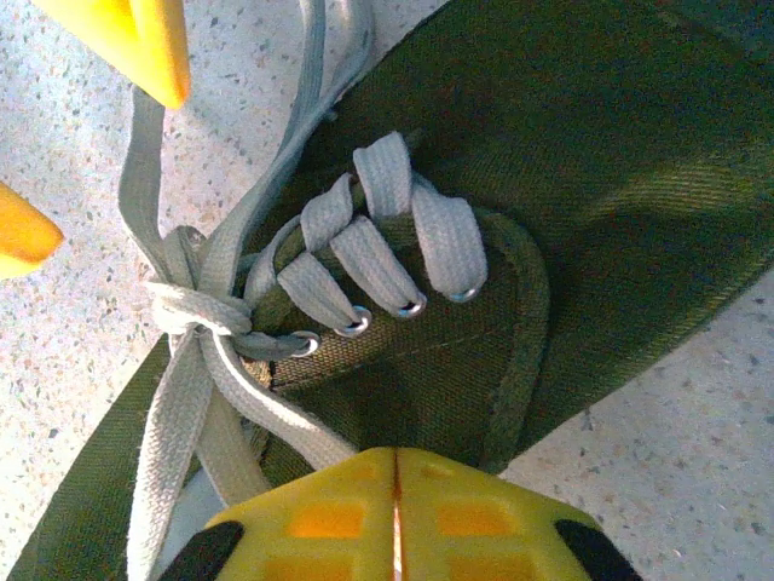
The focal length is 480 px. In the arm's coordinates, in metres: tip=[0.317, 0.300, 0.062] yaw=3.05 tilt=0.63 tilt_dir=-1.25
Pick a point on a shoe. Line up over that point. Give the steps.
Shoe: pixel (549, 205)
Where the gripper would land: (443, 429)
Offset right in the picture ≈ 0.030 m
Offset up in the picture ≈ 0.053 m
Picture right, in the arm's axes = (cos(yaw), sin(yaw)) = (cos(3.05), sin(3.05)) = (-0.996, 0.091)
Picture up, in the arm's axes = (-sin(yaw), cos(yaw)) = (-0.091, -0.996)
Move = offset right · picture right + offset up · picture up = 0.030 · (-0.996, 0.091) + 0.053 · (-0.091, -0.996) = (-0.035, -0.050) m
Goal = tip + move = (0.317, 0.300) + (-0.035, -0.050) = (0.282, 0.250) m
Length of the move = √((-0.035)² + (-0.050)²) = 0.061 m
Lined up before the move (within 0.02 m)? 0.061 ≥ 0.02, so no
